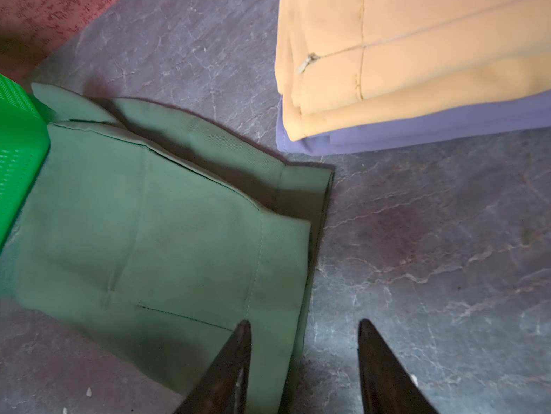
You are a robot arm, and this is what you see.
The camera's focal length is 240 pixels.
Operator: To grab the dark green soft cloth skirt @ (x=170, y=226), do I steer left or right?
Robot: left
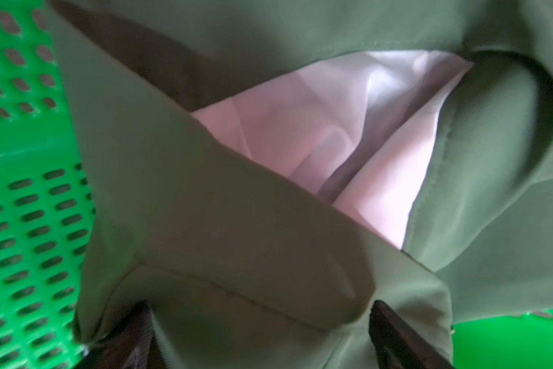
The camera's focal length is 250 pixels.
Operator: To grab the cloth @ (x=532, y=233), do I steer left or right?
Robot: right
